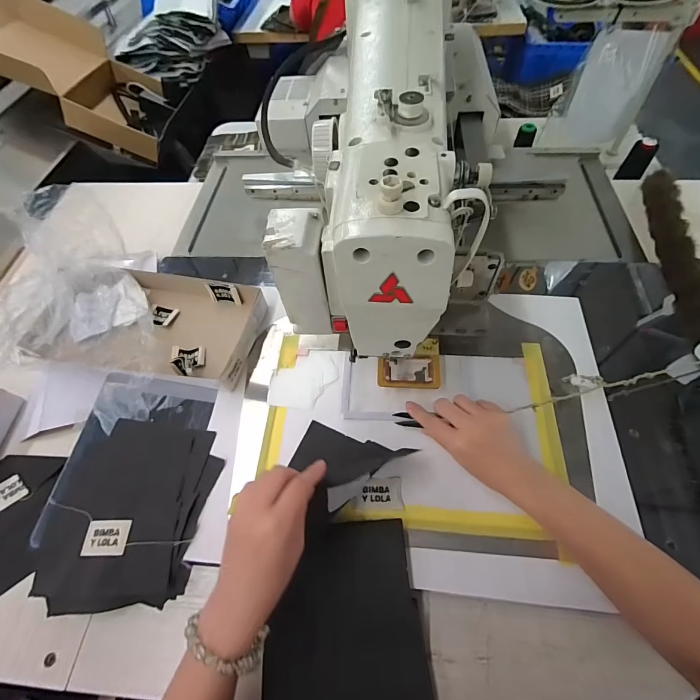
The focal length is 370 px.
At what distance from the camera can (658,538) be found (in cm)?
38.7

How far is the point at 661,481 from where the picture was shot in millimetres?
410

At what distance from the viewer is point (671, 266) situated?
581mm

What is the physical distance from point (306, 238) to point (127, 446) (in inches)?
14.49

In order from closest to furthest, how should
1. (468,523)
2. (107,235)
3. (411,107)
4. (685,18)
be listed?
(411,107)
(468,523)
(107,235)
(685,18)

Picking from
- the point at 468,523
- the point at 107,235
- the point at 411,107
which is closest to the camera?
the point at 411,107

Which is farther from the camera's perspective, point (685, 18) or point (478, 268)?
point (685, 18)

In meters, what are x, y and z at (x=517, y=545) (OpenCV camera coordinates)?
(0.177, 0.206, 0.387)

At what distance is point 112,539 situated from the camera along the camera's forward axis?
1.313 ft

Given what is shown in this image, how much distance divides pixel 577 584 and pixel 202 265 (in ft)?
2.20

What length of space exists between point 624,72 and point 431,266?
875mm

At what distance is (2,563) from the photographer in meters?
0.42

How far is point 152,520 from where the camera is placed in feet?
1.35

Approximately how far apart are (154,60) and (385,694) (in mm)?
1876

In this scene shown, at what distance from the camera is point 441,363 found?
0.51 metres

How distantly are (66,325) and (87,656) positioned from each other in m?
0.40

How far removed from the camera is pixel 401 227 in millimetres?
274

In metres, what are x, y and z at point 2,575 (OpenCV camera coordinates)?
(-0.391, 0.253, 0.412)

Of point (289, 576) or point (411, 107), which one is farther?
point (411, 107)

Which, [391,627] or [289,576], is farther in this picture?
[391,627]

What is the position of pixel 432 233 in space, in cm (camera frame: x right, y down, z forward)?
(6.1, -8.6, 27.1)

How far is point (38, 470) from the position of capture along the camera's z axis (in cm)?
47.9

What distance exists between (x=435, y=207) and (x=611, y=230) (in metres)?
0.53
